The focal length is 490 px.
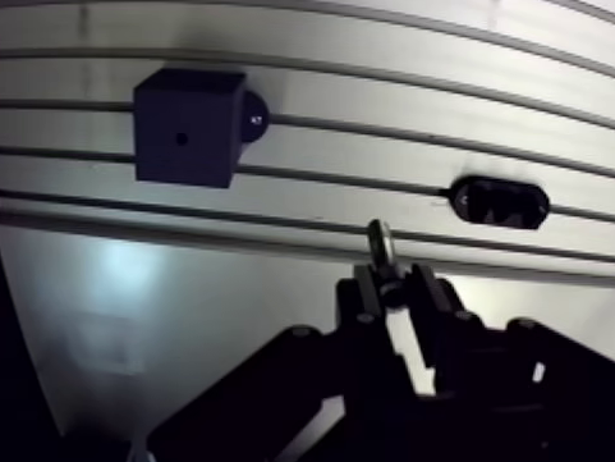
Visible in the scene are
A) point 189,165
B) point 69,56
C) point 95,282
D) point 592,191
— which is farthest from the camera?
point 95,282

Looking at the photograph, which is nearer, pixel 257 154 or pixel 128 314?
pixel 257 154

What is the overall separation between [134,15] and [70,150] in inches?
5.83

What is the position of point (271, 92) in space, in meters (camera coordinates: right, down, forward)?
(-0.030, -0.116, 0.400)

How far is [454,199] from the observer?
1.443 feet

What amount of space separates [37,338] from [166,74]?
14.95 inches

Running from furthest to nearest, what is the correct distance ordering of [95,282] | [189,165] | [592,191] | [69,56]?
[95,282], [592,191], [69,56], [189,165]

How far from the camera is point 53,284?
0.492m

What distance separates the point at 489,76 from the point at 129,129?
1.050ft

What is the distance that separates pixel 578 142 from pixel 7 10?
0.549 metres

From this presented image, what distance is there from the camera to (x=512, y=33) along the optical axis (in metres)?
0.367

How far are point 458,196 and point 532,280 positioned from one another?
0.463 feet

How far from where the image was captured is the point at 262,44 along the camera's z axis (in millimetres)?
378

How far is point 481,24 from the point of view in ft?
1.196

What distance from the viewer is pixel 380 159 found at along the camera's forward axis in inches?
16.95

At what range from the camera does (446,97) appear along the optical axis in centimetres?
39.9

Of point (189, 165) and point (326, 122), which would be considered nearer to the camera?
point (189, 165)

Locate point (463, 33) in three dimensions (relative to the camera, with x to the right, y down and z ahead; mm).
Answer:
(132, -167, 378)

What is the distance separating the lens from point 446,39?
1.222 ft

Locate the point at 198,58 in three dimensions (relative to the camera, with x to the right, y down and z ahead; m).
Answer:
(-0.092, -0.146, 0.390)

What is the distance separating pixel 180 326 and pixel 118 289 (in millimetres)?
80

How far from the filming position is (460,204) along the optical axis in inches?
17.28
